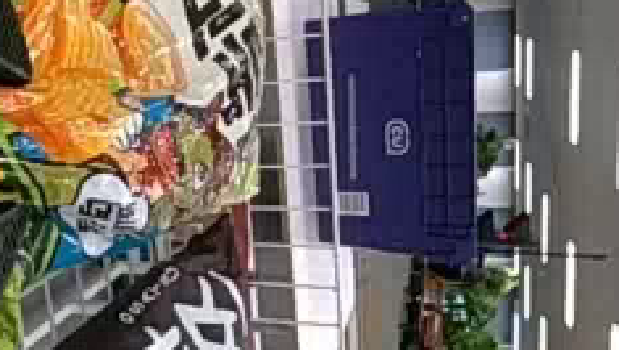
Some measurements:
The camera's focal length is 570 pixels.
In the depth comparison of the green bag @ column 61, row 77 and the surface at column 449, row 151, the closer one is the green bag @ column 61, row 77.
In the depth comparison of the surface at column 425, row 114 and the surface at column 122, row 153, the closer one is the surface at column 122, row 153.
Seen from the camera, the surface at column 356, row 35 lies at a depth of 45.9 in.
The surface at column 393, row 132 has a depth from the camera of 47.2 in.
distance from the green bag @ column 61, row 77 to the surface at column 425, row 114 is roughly 40.5 in
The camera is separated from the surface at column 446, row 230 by 47.9 in.
